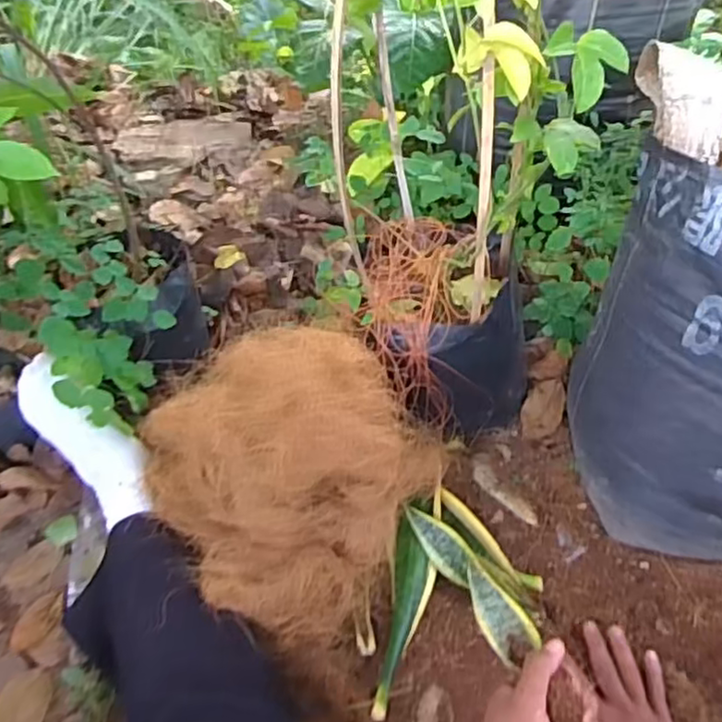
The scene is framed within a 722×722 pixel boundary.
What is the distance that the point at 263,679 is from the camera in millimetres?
671

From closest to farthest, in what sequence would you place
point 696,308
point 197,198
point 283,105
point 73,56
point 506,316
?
point 696,308 < point 506,316 < point 197,198 < point 283,105 < point 73,56

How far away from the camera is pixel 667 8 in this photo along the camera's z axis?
97.9cm

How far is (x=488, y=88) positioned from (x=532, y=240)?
1.675ft

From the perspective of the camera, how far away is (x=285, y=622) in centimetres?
67.2

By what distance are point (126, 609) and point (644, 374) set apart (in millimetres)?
607

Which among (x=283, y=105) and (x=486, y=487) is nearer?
(x=486, y=487)

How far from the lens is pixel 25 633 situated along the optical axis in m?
0.750

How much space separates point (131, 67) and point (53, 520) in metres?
1.431

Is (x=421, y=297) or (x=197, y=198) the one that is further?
(x=197, y=198)

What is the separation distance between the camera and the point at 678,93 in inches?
22.67

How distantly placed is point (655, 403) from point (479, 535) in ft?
0.808

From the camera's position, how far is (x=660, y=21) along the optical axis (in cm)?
98.4

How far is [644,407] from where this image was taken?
695 mm

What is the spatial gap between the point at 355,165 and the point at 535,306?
0.413 m

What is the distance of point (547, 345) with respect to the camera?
956 millimetres

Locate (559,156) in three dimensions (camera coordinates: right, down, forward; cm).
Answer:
(18.9, -19.4, 61.7)

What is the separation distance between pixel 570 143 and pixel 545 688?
1.574 feet

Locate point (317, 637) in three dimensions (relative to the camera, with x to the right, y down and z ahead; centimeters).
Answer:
(-4.7, 29.5, 69.5)

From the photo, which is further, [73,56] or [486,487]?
[73,56]

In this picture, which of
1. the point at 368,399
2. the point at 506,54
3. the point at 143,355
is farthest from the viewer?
the point at 143,355

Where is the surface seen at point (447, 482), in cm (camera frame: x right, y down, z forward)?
(11.2, 15.8, 84.5)

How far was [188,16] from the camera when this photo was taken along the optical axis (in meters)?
1.903
